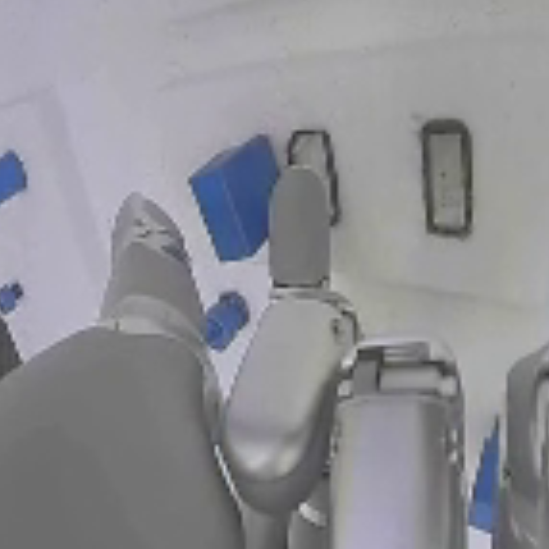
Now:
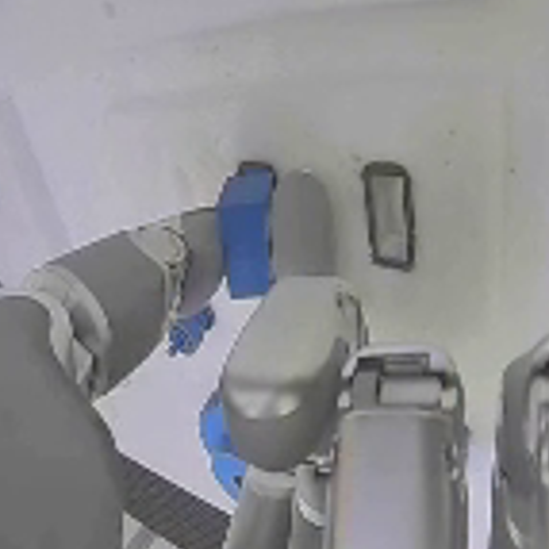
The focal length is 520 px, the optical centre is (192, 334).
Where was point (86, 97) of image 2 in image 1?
[136, 77]
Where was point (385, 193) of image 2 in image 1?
[443, 153]
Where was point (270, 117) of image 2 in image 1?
[328, 82]
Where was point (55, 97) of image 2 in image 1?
[103, 79]
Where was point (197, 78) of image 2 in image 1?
[255, 49]
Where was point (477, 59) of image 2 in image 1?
[533, 15]
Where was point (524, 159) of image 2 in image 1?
out of view
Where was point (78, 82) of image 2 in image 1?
[129, 60]
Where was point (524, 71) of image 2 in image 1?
out of view
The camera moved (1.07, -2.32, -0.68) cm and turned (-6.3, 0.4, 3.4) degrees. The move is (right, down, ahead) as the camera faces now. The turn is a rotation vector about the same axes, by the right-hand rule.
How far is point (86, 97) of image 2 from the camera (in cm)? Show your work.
Match in image 1: (136, 77)
Lens distortion: too large to triangulate
Depth by eye ≈ 16.8 cm
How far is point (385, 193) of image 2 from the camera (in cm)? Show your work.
Match in image 1: (443, 153)
Lens distortion: too large to triangulate
Depth by eye ≈ 11.3 cm
